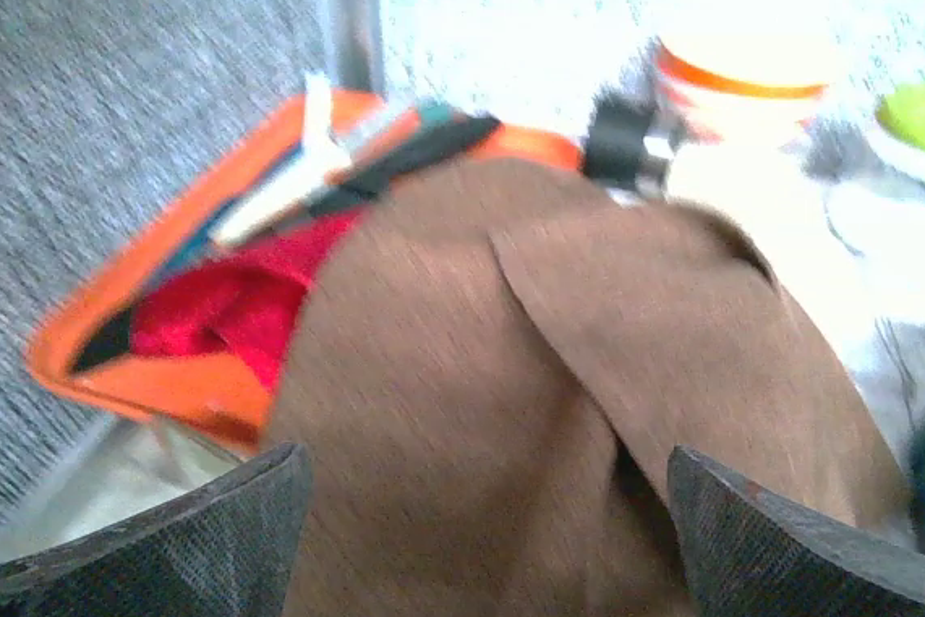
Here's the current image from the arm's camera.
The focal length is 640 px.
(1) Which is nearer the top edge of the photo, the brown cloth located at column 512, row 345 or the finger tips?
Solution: the brown cloth located at column 512, row 345
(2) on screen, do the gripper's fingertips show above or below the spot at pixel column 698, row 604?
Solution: above
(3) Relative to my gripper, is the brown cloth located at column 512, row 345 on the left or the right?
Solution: right
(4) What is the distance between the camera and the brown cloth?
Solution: approx. 23.7 cm
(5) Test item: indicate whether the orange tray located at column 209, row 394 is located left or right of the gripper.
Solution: left
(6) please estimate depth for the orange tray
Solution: approx. 29.2 cm
